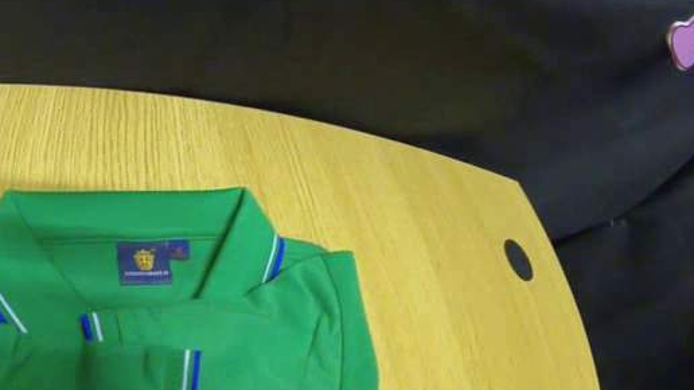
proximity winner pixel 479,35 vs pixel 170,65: pixel 170,65
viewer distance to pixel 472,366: 29 cm
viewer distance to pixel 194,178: 24 cm
